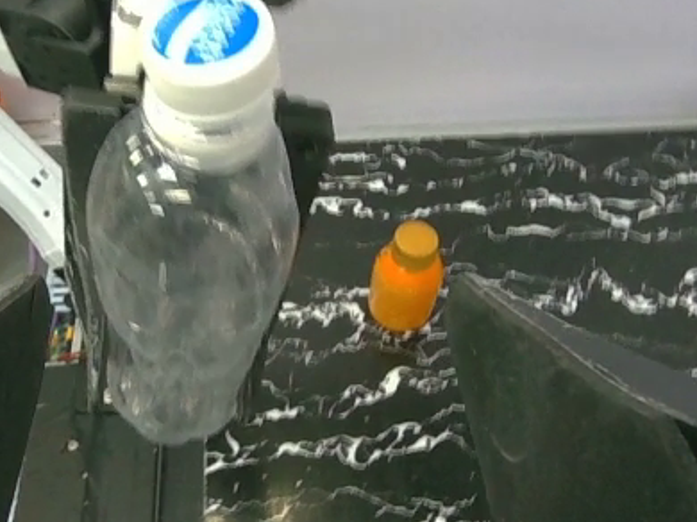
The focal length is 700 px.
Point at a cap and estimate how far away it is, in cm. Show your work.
Pixel: (204, 36)
Endpoints: (143, 60), (274, 45)
Apparent span = sqrt((274 - 143)**2 + (60 - 45)**2) = 132 px
Physical span ~ 2.8 cm
Depth = focal length * physical span / apparent span = 700 * 2.8 / 132 = 14.8 cm
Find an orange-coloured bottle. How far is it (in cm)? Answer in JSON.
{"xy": [408, 274], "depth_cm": 63.0}
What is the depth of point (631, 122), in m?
0.88
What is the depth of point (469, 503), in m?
0.59
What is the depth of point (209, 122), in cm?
15.5
